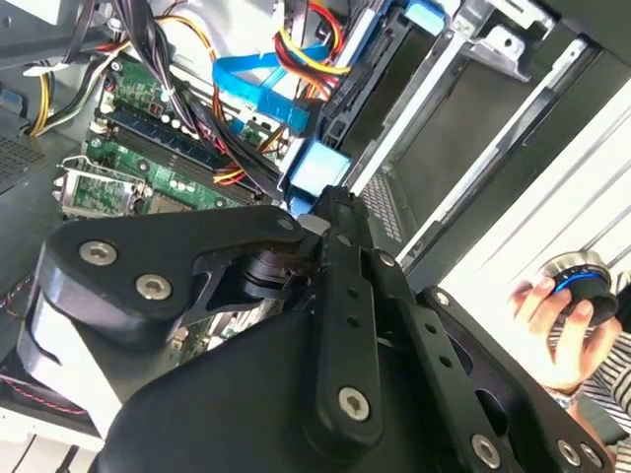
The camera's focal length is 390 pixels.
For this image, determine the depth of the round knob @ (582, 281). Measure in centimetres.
38.7 cm
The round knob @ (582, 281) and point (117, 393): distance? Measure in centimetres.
44.4 cm
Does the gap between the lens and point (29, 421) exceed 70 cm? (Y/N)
N
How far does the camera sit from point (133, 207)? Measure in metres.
0.367 m
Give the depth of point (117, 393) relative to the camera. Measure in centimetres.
6.1 cm
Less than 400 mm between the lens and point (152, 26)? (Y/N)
Y
